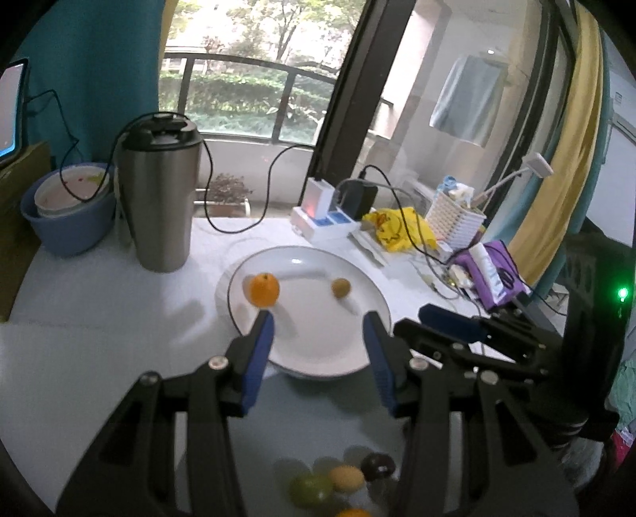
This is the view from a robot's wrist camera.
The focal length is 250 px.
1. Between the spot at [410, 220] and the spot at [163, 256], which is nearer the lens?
The spot at [163, 256].
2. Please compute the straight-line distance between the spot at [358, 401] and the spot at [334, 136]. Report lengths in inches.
About 16.9 inches.
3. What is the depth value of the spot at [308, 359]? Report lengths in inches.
About 8.7 inches.
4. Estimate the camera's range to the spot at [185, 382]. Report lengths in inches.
About 2.8 inches.
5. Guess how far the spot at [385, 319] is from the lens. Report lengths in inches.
About 10.2 inches.
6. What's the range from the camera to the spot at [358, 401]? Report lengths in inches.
About 7.8 inches.
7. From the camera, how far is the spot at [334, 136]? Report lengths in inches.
About 16.6 inches.
